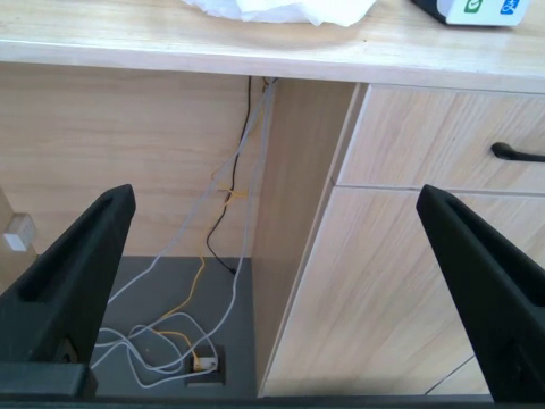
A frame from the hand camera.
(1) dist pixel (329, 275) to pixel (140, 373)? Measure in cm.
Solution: 76.5 centimeters
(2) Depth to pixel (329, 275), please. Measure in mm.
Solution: 586 millimeters
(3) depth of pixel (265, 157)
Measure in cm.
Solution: 101.9 centimeters
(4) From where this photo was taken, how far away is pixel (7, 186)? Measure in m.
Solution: 1.051 meters
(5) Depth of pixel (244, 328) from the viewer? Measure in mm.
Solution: 1182 millimeters
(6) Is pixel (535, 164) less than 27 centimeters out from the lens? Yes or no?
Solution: no
